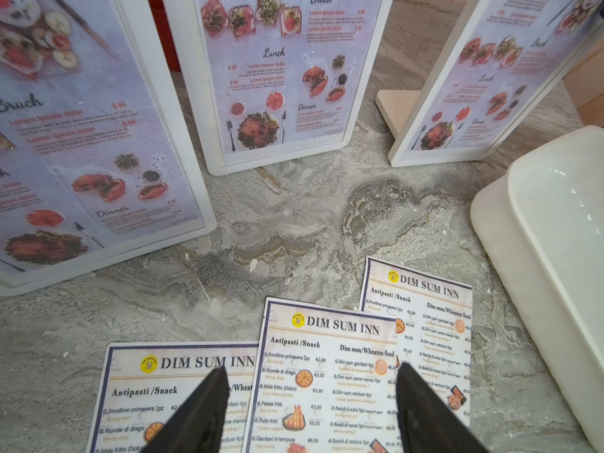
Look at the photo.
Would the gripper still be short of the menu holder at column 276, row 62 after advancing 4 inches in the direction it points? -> yes
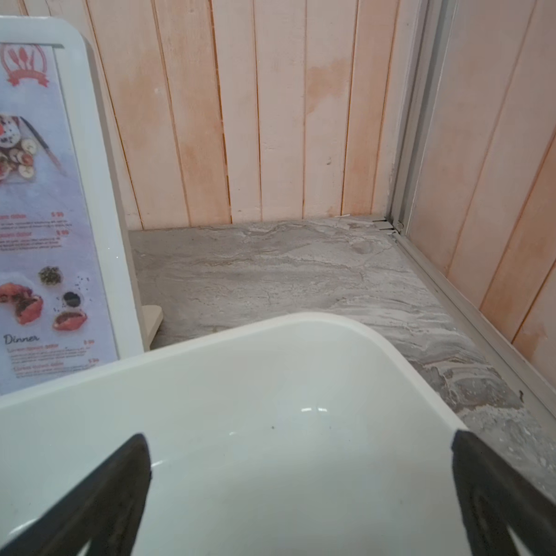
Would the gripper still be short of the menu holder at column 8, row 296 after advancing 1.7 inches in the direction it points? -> yes
